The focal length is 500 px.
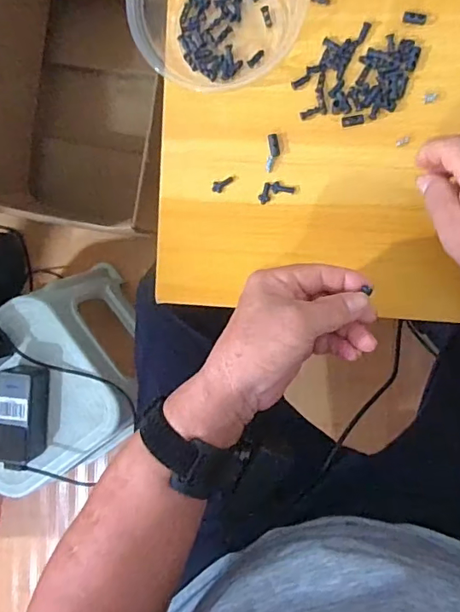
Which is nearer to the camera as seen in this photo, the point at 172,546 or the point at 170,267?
the point at 172,546

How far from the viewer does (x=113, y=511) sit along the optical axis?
0.32m

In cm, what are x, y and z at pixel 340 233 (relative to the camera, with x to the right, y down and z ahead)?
(9.7, -6.4, 43.0)

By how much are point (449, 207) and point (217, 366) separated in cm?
19.9

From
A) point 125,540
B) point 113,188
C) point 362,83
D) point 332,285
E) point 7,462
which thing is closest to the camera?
point 125,540

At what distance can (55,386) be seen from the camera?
2.497 ft

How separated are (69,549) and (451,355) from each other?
38.5cm

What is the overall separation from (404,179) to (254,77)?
6.10 inches

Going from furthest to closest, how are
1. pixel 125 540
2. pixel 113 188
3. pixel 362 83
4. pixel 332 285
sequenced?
pixel 113 188 → pixel 362 83 → pixel 332 285 → pixel 125 540

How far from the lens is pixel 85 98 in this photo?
3.201ft

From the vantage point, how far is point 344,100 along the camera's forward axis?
416 millimetres

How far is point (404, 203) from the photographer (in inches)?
16.27

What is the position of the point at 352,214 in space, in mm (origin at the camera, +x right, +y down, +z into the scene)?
(106, -79, 425)

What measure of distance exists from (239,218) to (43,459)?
0.53 meters

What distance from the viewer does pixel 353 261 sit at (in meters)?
0.43

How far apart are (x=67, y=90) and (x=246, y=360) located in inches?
32.90

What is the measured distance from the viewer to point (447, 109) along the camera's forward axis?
0.40 m

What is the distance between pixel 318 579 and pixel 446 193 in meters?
0.28

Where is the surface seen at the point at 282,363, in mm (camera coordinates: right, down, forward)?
(35, 38, 329)

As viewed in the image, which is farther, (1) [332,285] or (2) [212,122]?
(2) [212,122]

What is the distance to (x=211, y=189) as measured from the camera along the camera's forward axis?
44.5 cm

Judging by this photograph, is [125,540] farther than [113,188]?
No

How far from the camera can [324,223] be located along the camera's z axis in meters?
0.43
